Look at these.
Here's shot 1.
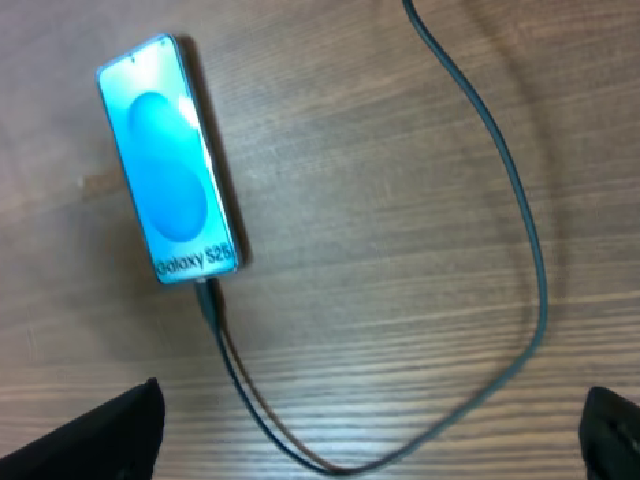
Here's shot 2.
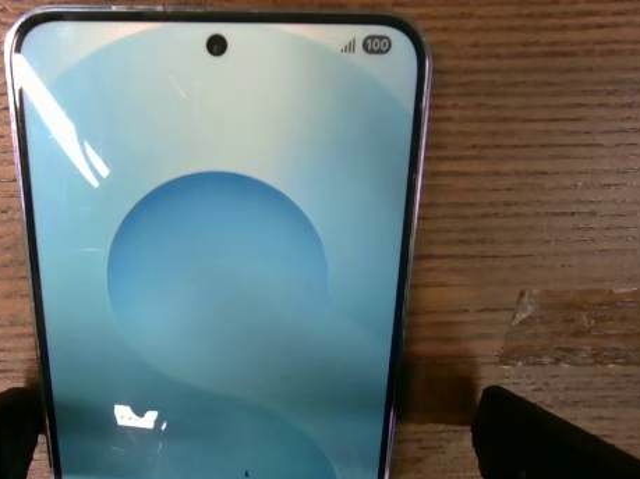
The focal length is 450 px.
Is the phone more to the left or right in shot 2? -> left
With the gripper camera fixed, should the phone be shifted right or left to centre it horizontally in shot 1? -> right
